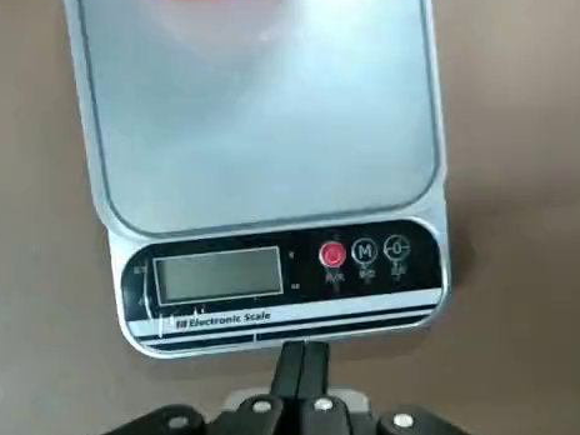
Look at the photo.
Which one is less deep in the scene, the spot at pixel column 510, row 281 or the scale located at column 259, row 154? Tell me briefly.
The scale located at column 259, row 154 is nearer.
Where along the depth axis is the spot at pixel column 249, row 193, counting from the camera? [cm] Tell me briefly.
It's about 19.9 cm away.
Where along the depth axis is the spot at pixel column 576, row 413, counting from the camera? [cm] Tell me briefly.
Close to 24.2 cm.
In this picture, how far from the camera is the display located at column 218, row 276? [cm] Tell me briefly.
The display located at column 218, row 276 sits about 21.7 cm away.
Is the spot at pixel column 144, row 421 nearer to the point the photo was taken from than the spot at pixel column 215, row 265? Answer yes or no.
Yes.
how far past the spot at pixel column 264, row 100 is the spot at pixel column 63, row 385, depth-wise
[cm] Tell me briefly.
by 4.6 cm
